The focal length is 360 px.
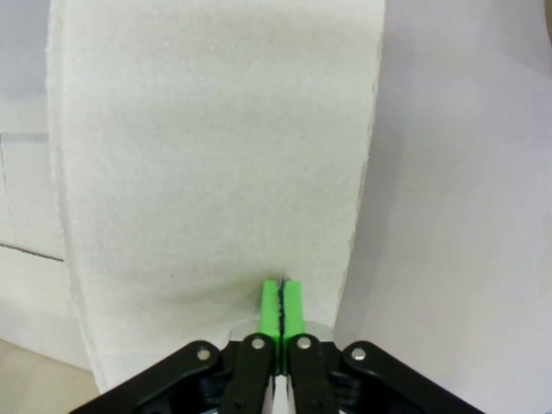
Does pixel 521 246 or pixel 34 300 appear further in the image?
pixel 34 300

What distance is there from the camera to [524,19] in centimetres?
16.3

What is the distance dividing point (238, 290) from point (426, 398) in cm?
8.0

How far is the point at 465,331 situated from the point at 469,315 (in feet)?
0.05

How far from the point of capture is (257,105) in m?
0.11

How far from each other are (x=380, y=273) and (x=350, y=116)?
5.54 inches

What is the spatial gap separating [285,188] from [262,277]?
0.04 metres

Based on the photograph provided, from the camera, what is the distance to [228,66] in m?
0.10

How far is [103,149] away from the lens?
0.348ft

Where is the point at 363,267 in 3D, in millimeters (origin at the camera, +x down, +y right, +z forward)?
(40, 58, 227)

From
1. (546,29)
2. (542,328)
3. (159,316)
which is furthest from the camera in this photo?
(542,328)

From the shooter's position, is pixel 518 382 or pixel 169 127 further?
pixel 518 382

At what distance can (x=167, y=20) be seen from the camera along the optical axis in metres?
0.09

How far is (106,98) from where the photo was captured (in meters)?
0.10

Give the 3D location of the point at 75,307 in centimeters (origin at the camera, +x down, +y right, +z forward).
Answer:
(4.1, -8.1, 12.5)

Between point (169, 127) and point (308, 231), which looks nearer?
point (169, 127)

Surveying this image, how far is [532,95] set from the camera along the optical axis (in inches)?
7.11

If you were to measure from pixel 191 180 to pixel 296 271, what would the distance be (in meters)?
0.06

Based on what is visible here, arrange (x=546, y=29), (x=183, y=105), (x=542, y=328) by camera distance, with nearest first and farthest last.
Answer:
(x=183, y=105)
(x=546, y=29)
(x=542, y=328)

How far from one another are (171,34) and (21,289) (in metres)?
0.27

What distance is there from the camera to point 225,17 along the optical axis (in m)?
0.10

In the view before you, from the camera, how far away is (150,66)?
0.319 ft

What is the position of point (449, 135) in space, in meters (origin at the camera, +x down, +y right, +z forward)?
(-0.043, 0.105, 0.194)
